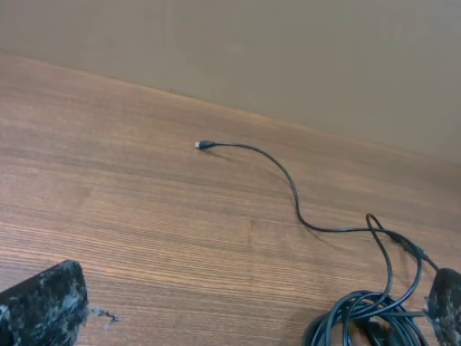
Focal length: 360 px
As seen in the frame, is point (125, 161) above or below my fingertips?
above
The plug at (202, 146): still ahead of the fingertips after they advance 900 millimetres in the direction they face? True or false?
false
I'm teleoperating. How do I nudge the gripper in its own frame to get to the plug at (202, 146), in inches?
3.2 inches left, 5.1 inches down, 14.4 inches forward
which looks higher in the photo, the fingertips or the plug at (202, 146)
the plug at (202, 146)
